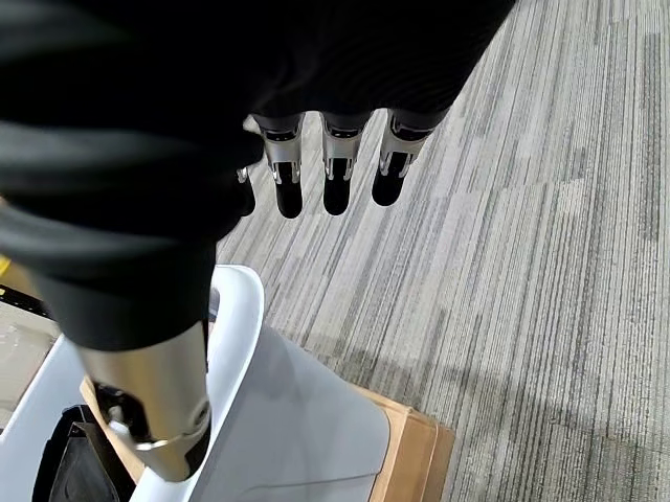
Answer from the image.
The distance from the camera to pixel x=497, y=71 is 79.8 cm.
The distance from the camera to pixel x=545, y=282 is 51.6 cm.
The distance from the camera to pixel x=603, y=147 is 56.4 cm.
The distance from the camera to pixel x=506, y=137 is 69.9 cm.
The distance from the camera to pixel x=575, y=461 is 40.4 cm.
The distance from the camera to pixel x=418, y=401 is 55.0 cm.
